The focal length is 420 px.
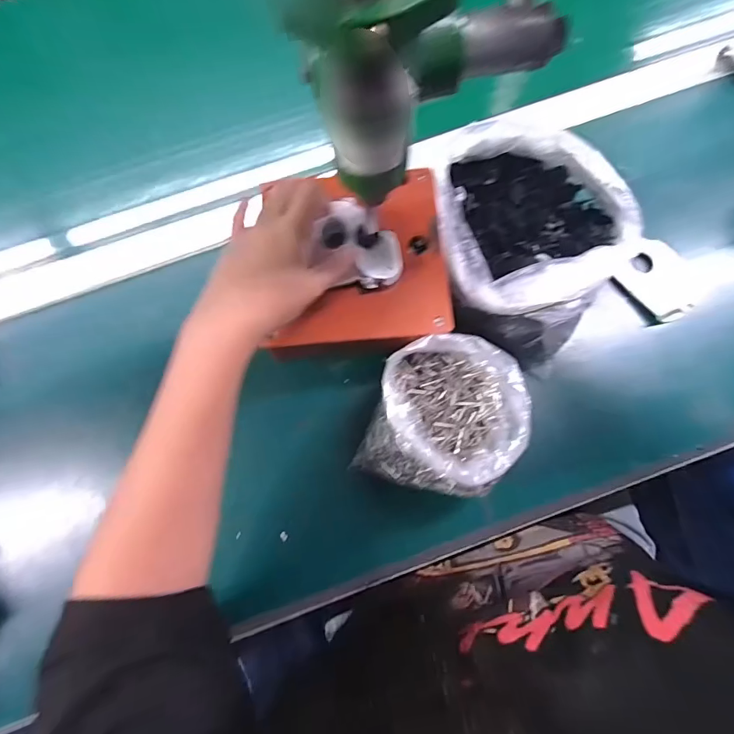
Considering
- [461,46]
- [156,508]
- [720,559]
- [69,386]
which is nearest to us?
[461,46]

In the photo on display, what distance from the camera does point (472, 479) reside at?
28.7 cm

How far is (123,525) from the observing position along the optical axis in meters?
0.24

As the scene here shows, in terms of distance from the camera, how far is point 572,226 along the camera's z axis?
15.99 inches

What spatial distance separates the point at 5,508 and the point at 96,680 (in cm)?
24.8

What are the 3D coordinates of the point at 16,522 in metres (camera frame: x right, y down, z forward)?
(-0.311, 0.138, 0.374)

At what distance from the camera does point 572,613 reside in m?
0.23

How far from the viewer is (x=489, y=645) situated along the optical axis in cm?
22.8

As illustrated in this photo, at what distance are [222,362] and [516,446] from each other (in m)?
0.21

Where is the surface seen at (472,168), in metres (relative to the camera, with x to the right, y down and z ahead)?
(0.104, -0.194, 0.412)

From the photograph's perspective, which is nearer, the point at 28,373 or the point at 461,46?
the point at 461,46

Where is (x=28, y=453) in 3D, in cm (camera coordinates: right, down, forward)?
(-30.7, 7.9, 38.3)

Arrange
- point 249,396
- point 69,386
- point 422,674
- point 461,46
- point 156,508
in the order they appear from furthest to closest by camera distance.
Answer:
point 69,386, point 249,396, point 156,508, point 422,674, point 461,46

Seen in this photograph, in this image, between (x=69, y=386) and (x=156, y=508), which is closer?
(x=156, y=508)

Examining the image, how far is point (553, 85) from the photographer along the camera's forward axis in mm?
945

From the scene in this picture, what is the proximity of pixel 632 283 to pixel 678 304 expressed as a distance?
46 mm

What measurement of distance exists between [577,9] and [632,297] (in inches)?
31.35

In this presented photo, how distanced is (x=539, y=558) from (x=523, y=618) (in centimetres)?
11.3

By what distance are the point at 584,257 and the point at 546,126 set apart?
0.639ft

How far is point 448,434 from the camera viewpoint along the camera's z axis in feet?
1.05

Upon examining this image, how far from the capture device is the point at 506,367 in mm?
322

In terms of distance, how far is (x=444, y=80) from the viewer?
0.664 feet

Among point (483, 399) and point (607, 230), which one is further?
point (607, 230)
